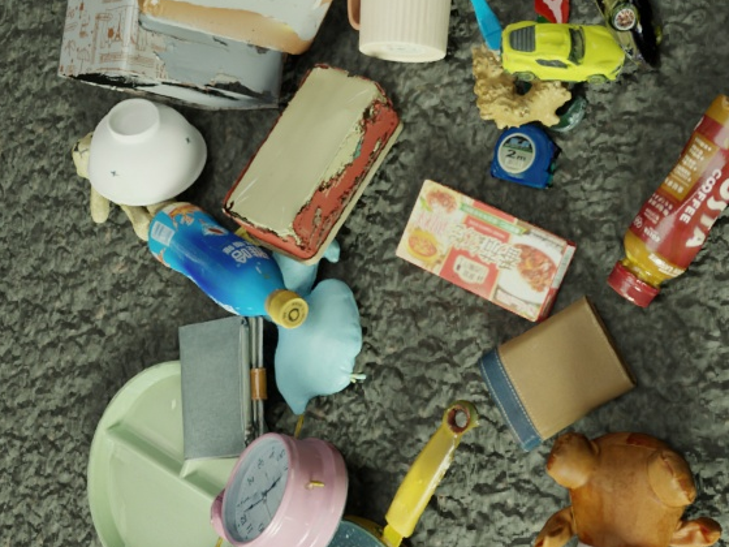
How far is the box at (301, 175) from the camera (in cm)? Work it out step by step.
Edge pixels: (372, 80), (261, 243)
Real size ≈ 17.7 cm
Size in the image = sqrt((372 - 261)^2 + (243 - 80)^2) = 197 px
Focal length ≈ 1190 px
Depth = focal length * real size / size in the image = 1190 * 17.7 / 197 = 106.9 cm
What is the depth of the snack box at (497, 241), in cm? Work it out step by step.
Edge pixels: (409, 216), (560, 285)
Real size ≈ 14.5 cm
Size in the image = sqrt((560 - 409)^2 + (285 - 216)^2) = 166 px
Depth = focal length * real size / size in the image = 1190 * 14.5 / 166 = 103.9 cm
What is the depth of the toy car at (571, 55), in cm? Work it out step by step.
Edge pixels: (500, 49), (627, 57)
Real size ≈ 10.3 cm
Size in the image = sqrt((627 - 500)^2 + (57 - 49)^2) = 127 px
Depth = focal length * real size / size in the image = 1190 * 10.3 / 127 = 96.5 cm
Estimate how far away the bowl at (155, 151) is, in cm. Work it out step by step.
Edge pixels: (88, 151), (207, 151)
Real size ≈ 11.7 cm
Size in the image = 207 - 88 = 119 px
Depth = focal length * real size / size in the image = 1190 * 11.7 / 119 = 117.0 cm
